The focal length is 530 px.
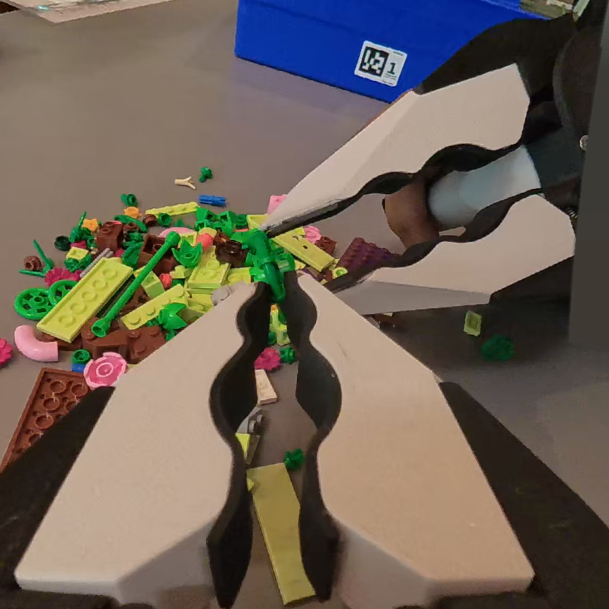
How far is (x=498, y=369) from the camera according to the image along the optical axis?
279mm

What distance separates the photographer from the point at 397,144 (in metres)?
0.165

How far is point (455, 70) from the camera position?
0.577 feet

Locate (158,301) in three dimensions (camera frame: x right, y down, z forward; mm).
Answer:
(-66, 0, 234)

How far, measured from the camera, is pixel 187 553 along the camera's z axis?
2.56 inches

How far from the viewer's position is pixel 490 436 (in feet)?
0.280

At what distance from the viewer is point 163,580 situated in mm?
63

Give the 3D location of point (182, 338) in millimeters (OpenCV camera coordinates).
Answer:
(-25, 7, 107)

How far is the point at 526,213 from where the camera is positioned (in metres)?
0.180

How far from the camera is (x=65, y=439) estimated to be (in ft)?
0.267

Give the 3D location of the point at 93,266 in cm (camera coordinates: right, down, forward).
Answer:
(-9.8, -1.7, 24.3)

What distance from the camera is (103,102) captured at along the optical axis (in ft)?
1.266
